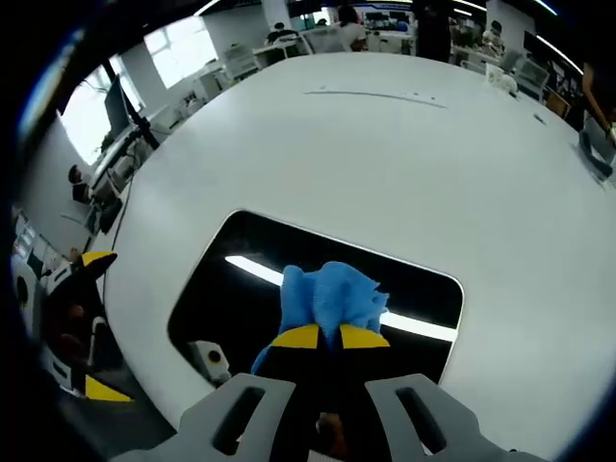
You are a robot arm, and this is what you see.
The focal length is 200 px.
From the viewpoint of this photo, the spot at pixel (403,111) is 26.6 cm away.
Seen from the camera, the cloth at pixel (331,299) lies at a depth of 10.9 cm.
The camera is separated from the spot at pixel (303,141) by 25.5 cm.
The distance from the camera to the spot at pixel (413,229) is 16.1 cm.
